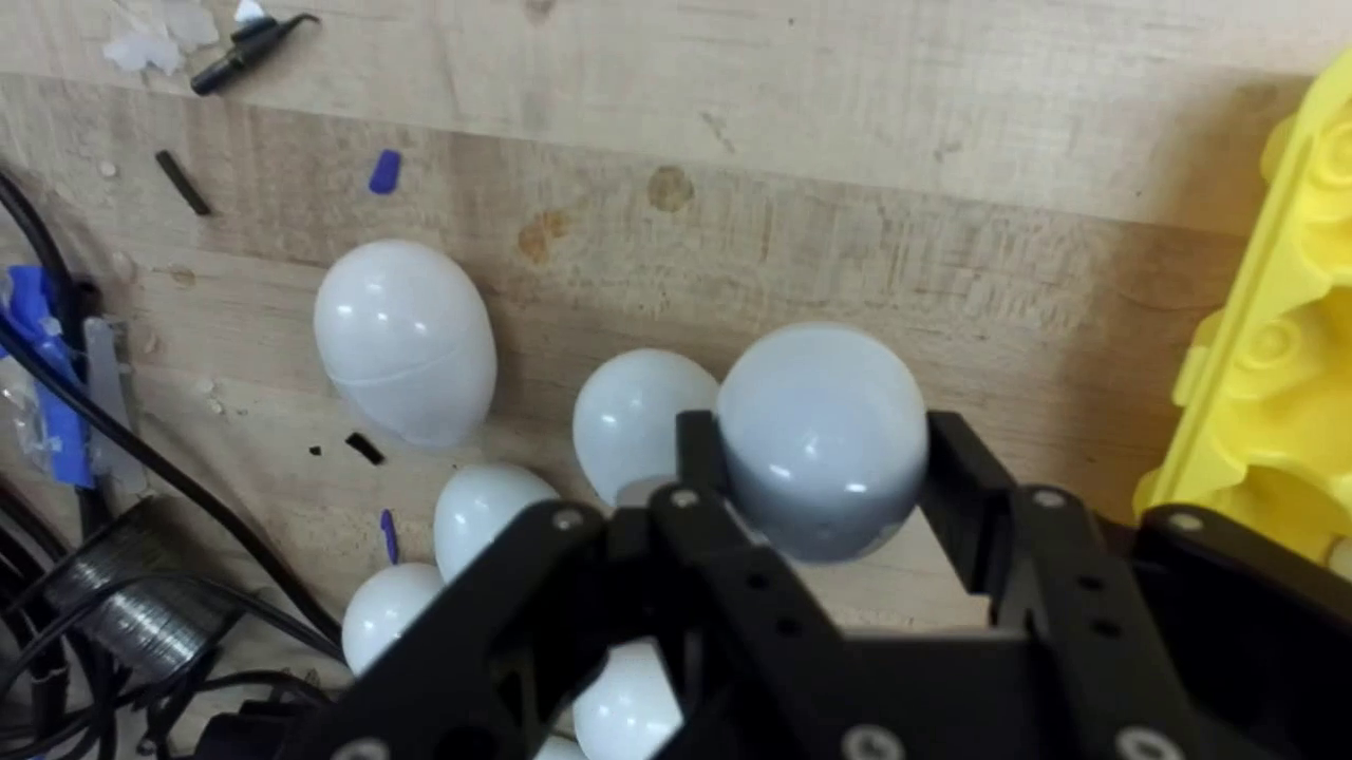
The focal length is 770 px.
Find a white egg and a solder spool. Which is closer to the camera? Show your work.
White egg: pixel (829, 438), depth ~ 14.5 cm
Solder spool: pixel (143, 597), depth ~ 27.0 cm
Compare the depths: 14.5 < 27.0
Closer to the camera: white egg
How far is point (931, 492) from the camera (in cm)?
16.1
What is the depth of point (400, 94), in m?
0.211
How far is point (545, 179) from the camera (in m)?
0.215
